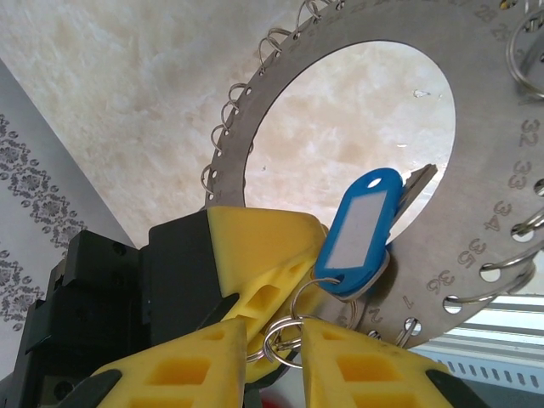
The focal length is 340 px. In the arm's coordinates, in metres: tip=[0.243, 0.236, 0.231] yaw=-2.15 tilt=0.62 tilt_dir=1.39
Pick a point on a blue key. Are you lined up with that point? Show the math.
Blue key: pixel (361, 229)
Spot straight below the gripper: (313, 278)
Offset right in the picture ≈ 0.009 m
Offset up in the picture ≈ 0.020 m
Picture right, in the arm's axes = (cos(yaw), sin(yaw)) = (cos(-2.15), sin(-2.15)) = (-0.547, -0.837)
Picture up, in the arm's axes = (-sin(yaw), cos(yaw)) = (0.837, -0.547)
Move = offset right × picture right + offset up × picture up = 0.009 × (-0.547, -0.837) + 0.020 × (0.837, -0.547) = (0.012, -0.018) m
Target = tip + move = (0.243, 0.236) + (0.012, -0.018) = (0.255, 0.218) m
Length of the move = √(0.012² + (-0.018)²) = 0.022 m
Lined up (within 0.02 m)? 0.022 ≥ 0.02, so no
